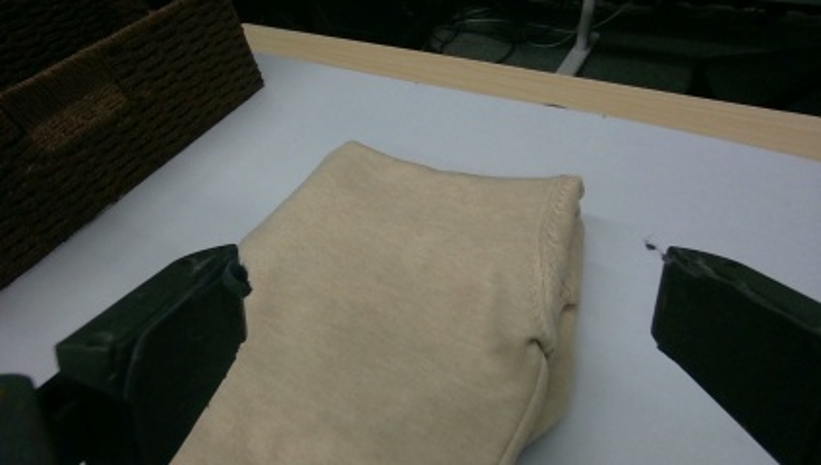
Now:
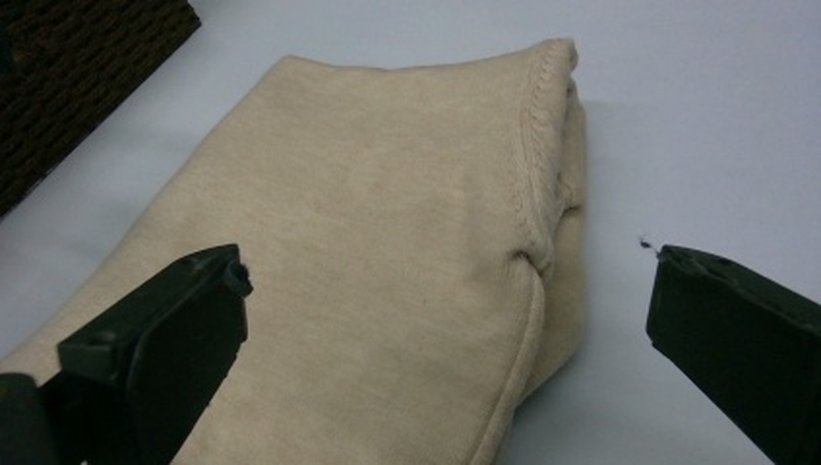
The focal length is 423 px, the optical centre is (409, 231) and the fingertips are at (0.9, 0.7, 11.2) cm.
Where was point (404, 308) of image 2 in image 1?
[441, 366]
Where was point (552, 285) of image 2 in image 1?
[553, 364]
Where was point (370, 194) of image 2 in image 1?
[419, 273]
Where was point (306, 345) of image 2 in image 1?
[363, 386]
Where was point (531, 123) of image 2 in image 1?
[546, 239]
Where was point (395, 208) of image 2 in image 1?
[438, 288]
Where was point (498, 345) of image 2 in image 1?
[511, 404]
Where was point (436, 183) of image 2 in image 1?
[472, 273]
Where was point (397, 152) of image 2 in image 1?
[442, 242]
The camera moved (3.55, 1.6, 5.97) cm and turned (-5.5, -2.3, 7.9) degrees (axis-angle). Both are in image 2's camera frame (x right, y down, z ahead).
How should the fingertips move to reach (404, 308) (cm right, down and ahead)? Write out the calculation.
In image 1: (441, 366)
Lens distortion: small
With the camera's turn undone = (441, 366) rotated by (5.5, 2.3, -7.9) degrees = (472, 316)
Shift in x = 472 - 404 = 68 px
Pixels from centre = 472 - 409 = 63 px
Depth = (focal length × move right - pixels from centre × move ahead) / shift = (423 × 3.55 - 63 × 5.97) / 68 = (1501.65 - 376.11) / 68 = 1125.54 / 68 = 16.6 cm
Right of the camera = (x - centre x) × depth / focal length = (404 - 409) × 16.6 / 423 = -0.2 cm
Down from the camera = (y - centre y) × depth / focal length = (308 - 231) × 16.6 / 423 = 3.0 cm
Offset = (right, down, depth) - fingertips = (-0.2, 3.0, 16.6) - (0.9, 0.7, 11.2) = (-1.1, 2.3, 5.4) cm
Would closing now pinch that exact spot? no
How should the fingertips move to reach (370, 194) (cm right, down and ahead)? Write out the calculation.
In image 1: (419, 273)
Lens distortion: small
With the camera's turn undone = (419, 273) rotated by (5.5, 2.3, -7.9) degrees = (439, 229)
Shift in x = 439 - 370 = 69 px
Pixels from centre = 439 - 409 = 30 px
Depth = (focal length × move right - pixels from centre × move ahead) / shift = (423 × 3.55 - 30 × 5.97) / 69 = (1501.65 - 179.1) / 69 = 1322.55 / 69 = 19.2 cm
Right of the camera = (x - centre x) × depth / focal length = (370 - 409) × 19.2 / 423 = -1.8 cm
Down from the camera = (y - centre y) × depth / focal length = (194 - 231) × 19.2 / 423 = -1.7 cm
Offset = (right, down, depth) - fingertips = (-1.8, -1.7, 19.2) - (0.9, 0.7, 11.2) = (-2.7, -2.4, 8.0) cm
Would closing now pinch that exact spot? no
